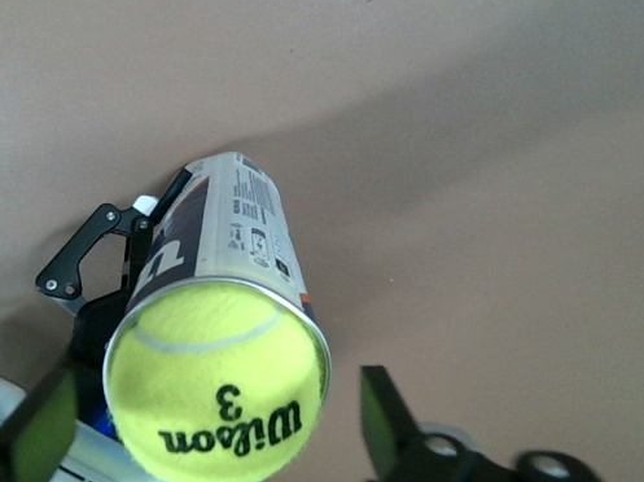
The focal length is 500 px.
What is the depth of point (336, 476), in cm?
43.6
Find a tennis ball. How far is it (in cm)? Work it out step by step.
Location: (215, 371)
Edges: (141, 465), (286, 310)
Size in pixels = √((286 − 141)² + (465 − 310)²) = 212 px
Physical size ≈ 6.4 cm
Distance from the camera = focal length × physical size ÷ size in pixels = 500 × 6.4 ÷ 212 = 15.1 cm
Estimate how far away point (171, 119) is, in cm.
34.2
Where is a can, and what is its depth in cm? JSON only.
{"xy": [224, 231], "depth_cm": 19.6}
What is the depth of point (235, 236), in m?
0.191
